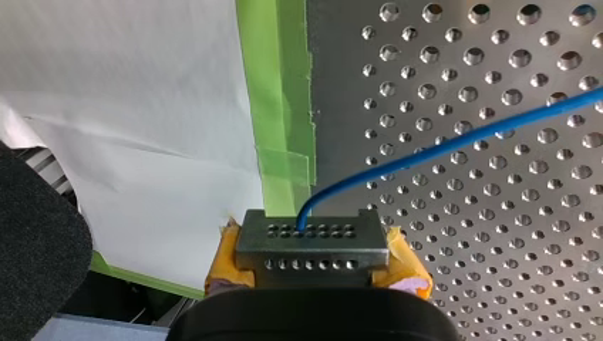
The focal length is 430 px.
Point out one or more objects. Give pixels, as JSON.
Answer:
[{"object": "blue cable", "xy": [440, 151]}]

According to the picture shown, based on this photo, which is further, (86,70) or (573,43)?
(86,70)

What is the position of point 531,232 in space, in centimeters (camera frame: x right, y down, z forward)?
(13.8, 3.0, 26.1)

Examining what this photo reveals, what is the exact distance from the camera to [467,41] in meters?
0.203

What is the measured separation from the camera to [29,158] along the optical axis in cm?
45.4

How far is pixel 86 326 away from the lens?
0.485 metres

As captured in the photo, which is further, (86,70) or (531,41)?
(86,70)

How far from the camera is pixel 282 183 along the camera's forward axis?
31.2cm

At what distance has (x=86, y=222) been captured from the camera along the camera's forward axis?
1.612 feet

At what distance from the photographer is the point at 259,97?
26.8 cm

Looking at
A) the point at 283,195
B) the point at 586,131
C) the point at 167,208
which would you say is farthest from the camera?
the point at 167,208

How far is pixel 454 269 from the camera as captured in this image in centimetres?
30.5

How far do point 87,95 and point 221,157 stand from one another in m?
0.127

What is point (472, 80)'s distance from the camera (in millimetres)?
213

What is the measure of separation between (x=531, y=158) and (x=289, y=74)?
14.0 cm

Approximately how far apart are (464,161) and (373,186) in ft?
0.200

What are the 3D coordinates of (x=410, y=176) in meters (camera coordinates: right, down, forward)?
(0.066, -0.004, 0.265)

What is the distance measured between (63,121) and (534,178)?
0.382 meters
